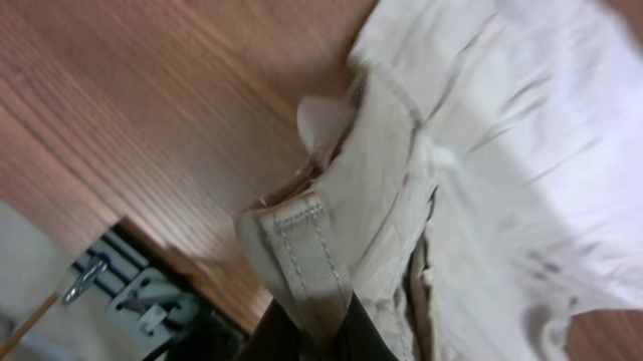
Operator: The spot at [621, 78] is how far from the camera?
Robot: 13.5 in
Operator: Range to the spot at [17, 248]?
Robot: 12.4 in
Operator: checking depth order, the spot at [360, 320] or the spot at [218, 169] nearer the camera?
Robot: the spot at [360, 320]
Operator: What's the depth of the spot at [184, 64] in this frame?
Robot: 12.0 in
Operator: In three-dimensional space, how far apart are the spot at [621, 78] and the spot at [184, 64]?
Robot: 17.7 in
